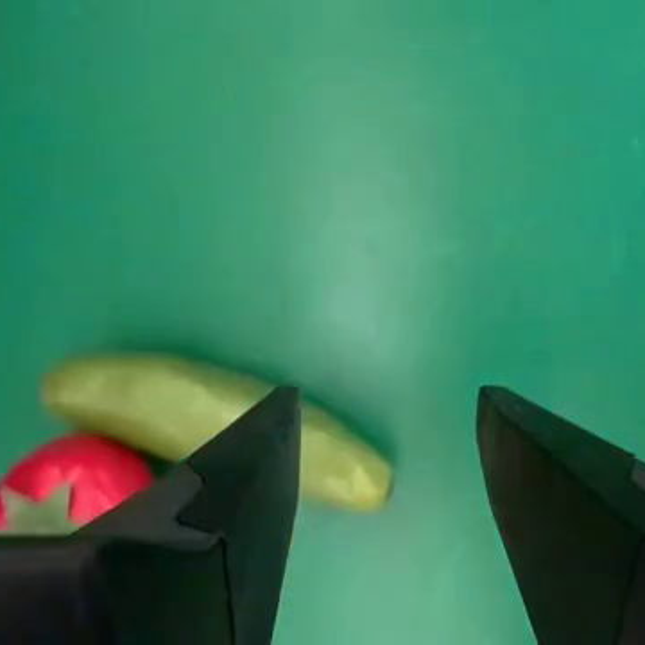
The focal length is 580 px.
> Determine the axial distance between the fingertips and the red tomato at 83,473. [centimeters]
10.4
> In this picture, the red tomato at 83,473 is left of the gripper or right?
left
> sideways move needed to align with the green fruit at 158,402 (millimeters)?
left by 92
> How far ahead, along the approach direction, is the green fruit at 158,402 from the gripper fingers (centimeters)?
12.2
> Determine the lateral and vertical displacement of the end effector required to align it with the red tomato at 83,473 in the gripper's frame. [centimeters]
left by 12.0, down by 8.7
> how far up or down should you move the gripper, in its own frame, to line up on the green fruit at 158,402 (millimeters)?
down by 64
